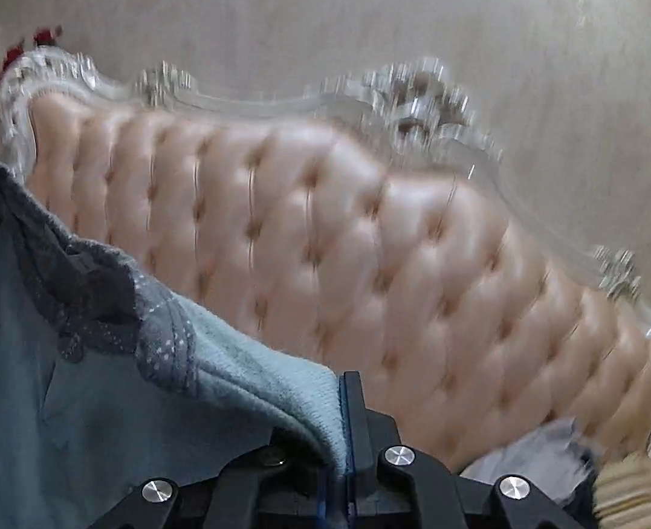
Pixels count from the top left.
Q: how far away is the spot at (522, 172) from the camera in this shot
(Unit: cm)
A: 85.0 cm
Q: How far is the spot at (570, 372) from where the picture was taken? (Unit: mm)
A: 683 mm
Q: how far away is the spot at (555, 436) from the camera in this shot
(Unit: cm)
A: 64.0 cm
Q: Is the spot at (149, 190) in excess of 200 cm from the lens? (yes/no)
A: no
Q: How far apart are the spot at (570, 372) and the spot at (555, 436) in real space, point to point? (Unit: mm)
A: 146 mm
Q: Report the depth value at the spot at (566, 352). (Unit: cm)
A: 68.8 cm
